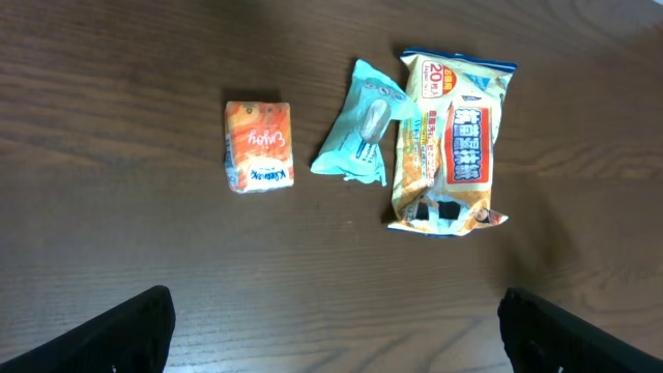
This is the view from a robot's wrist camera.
To face the teal packet near (378,104) head-on, the hand should translate 4.2 cm to the right and 0.3 cm up.
From the fingertips, the distance to the snack bag near (457,83) comes to 30.6 cm.
Along the camera's viewing axis, the teal packet near (378,104) is 31.7 cm out.
